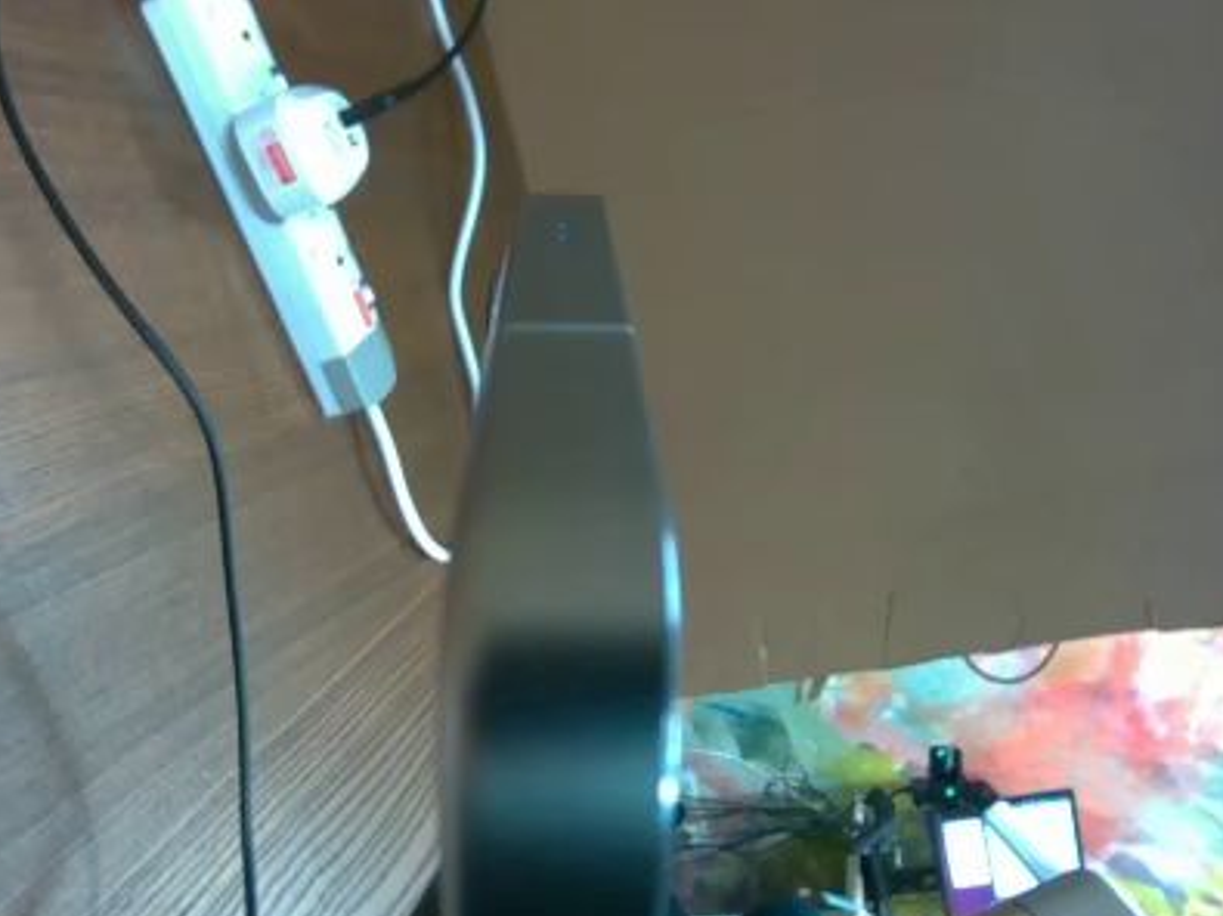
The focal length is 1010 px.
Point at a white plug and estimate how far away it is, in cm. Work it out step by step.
Location: (308, 156)
Endpoints: (251, 174), (352, 128)
Size in the image = sqrt((352 - 251)^2 + (174 - 128)^2) = 111 px
True size ≈ 5.1 cm
Distance = focal length * true size / size in the image = 1010 * 5.1 / 111 = 46.4 cm
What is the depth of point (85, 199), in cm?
38.2
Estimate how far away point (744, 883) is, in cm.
251.3
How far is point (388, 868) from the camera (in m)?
0.504
